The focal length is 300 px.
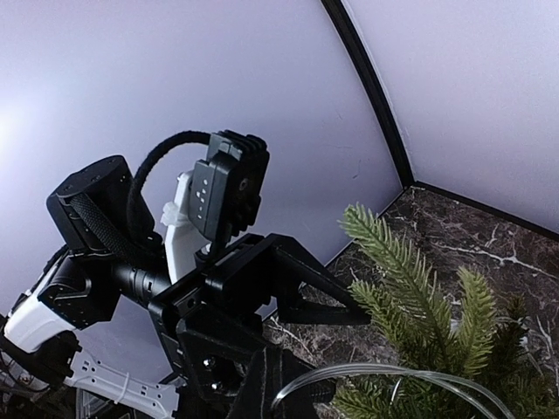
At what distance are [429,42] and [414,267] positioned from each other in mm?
511

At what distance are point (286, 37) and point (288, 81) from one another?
97 millimetres

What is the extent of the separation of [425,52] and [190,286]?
579mm

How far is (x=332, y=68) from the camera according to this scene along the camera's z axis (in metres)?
0.612

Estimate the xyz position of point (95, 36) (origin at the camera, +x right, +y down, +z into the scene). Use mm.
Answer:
(-305, -302, 397)

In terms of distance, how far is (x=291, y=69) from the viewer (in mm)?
575

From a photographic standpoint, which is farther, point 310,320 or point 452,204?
point 452,204

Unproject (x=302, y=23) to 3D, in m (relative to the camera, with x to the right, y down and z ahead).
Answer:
(0.066, -0.398, 0.550)

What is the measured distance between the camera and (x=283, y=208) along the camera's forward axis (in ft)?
2.198

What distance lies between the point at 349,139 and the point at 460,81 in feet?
0.992

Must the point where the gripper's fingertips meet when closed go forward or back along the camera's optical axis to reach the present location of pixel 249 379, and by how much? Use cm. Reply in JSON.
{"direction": "back", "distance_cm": 2.1}

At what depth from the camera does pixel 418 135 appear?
0.660m

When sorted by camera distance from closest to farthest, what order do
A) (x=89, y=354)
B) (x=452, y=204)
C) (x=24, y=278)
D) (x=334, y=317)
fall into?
1. (x=334, y=317)
2. (x=89, y=354)
3. (x=24, y=278)
4. (x=452, y=204)

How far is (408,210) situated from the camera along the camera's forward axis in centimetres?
70.0

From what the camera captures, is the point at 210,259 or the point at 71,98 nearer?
the point at 210,259

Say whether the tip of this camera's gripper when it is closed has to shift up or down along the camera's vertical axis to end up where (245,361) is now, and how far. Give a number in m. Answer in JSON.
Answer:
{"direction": "down", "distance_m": 0.022}

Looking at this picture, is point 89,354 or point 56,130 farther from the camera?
point 56,130

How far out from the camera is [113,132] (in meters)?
0.470

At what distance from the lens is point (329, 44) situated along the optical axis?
0.591 metres

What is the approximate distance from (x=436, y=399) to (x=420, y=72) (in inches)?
23.52

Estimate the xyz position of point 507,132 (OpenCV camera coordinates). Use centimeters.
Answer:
(43.9, -14.5, 42.4)

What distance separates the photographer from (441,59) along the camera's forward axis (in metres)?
0.451

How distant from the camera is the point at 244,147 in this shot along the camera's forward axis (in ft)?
0.461

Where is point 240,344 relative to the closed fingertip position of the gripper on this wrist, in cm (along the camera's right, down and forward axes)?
(-1.5, 1.3, 4.0)

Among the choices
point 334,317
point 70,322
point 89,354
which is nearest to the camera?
point 334,317

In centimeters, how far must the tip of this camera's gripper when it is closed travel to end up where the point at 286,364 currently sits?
1.6

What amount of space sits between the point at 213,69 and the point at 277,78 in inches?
5.24
